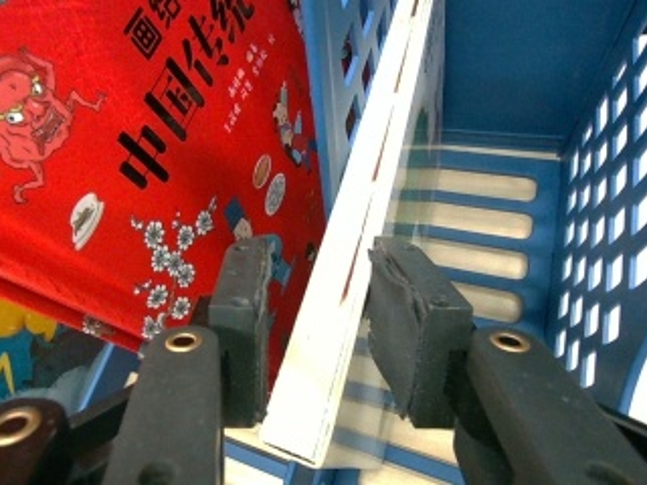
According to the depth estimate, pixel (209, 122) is 126 mm from the camera.
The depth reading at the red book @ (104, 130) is 96 mm.
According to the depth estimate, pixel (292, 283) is 179 mm from the camera.
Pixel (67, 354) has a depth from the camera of 207 mm.
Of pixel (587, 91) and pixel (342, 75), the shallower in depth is pixel (342, 75).
